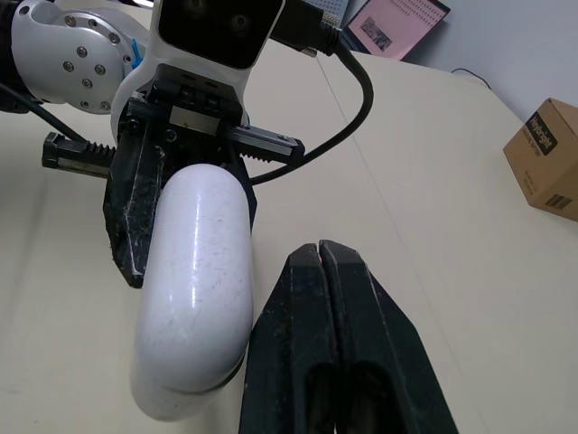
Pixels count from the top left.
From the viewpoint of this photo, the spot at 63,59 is 19 cm away.
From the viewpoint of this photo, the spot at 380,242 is 35 cm away.
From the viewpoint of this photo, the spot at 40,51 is 19 cm away.
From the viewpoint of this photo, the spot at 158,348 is 6 cm away.
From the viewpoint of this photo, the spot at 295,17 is 14 cm away.
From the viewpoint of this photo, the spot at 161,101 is 14 cm away.
